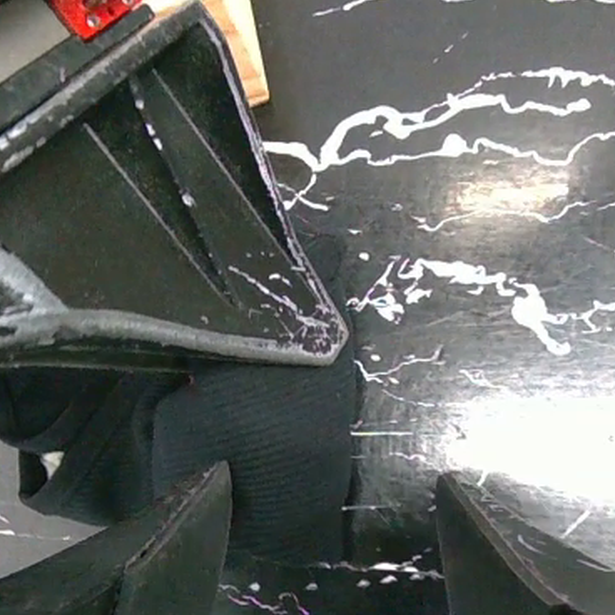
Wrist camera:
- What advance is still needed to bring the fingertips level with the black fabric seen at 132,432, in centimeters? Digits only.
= 3.5
